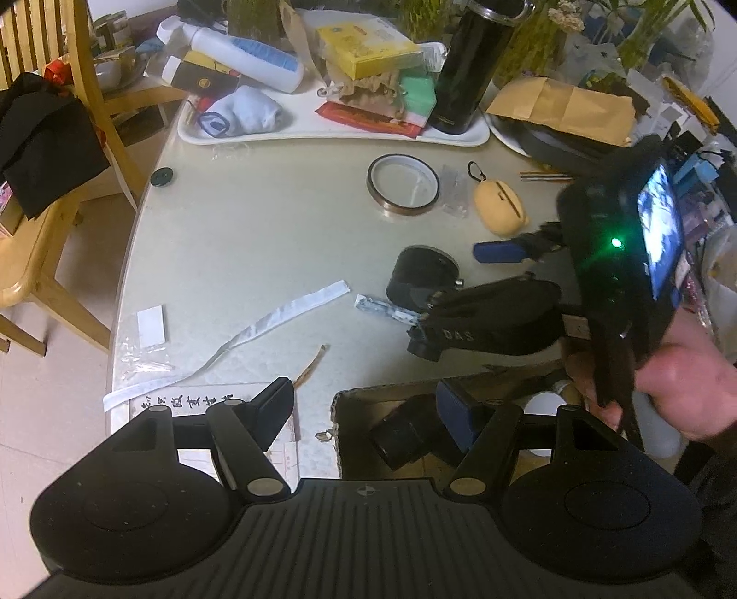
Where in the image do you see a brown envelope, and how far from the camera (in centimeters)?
(562, 108), 34.6 centimeters

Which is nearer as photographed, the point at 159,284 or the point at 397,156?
the point at 159,284

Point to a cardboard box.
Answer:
(343,429)

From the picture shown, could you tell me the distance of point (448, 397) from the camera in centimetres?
12.6

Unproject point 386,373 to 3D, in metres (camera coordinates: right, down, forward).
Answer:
(0.018, 0.059, 0.300)

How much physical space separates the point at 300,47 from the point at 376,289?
1.128ft

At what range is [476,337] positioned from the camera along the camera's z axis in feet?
0.565

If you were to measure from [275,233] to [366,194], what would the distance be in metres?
0.111

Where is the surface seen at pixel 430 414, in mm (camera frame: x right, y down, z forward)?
(49, 81, 249)

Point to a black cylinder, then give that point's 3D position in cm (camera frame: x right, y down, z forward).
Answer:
(401, 443), at (2.6, 9.9, 23.5)

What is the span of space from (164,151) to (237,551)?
46.9 centimetres

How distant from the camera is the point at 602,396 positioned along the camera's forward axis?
13.4cm

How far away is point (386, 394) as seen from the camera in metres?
0.241

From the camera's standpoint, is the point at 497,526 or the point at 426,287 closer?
the point at 497,526

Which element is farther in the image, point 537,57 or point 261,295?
point 537,57

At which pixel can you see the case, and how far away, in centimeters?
(500, 208), 34.4 centimeters

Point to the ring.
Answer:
[403, 189]

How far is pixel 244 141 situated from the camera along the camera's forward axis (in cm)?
37.6

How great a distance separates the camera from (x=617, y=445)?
0.201 feet

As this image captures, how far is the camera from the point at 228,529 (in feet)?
0.152

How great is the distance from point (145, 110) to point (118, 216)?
33.3cm

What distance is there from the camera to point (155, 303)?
0.291 metres
